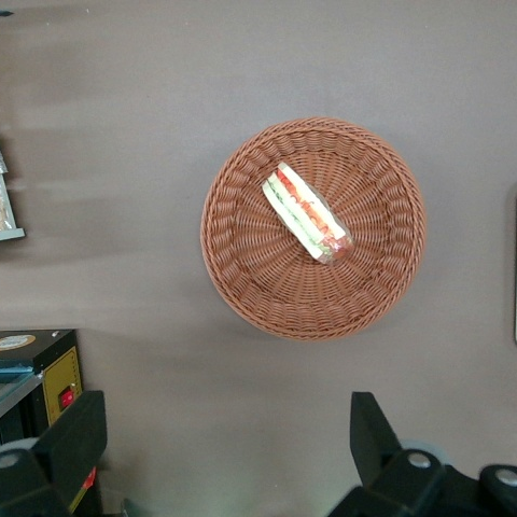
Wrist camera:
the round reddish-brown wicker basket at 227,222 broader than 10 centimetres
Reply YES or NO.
YES

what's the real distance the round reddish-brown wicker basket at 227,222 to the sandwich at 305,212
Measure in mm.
distance from the round reddish-brown wicker basket at 227,222 to the sandwich at 305,212 is roughly 129 millimetres

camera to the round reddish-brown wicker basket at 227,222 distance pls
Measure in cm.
Looking through the camera, the round reddish-brown wicker basket at 227,222 is about 58 centimetres away.

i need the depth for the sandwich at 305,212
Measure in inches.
The sandwich at 305,212 appears at a camera distance of 20 inches.

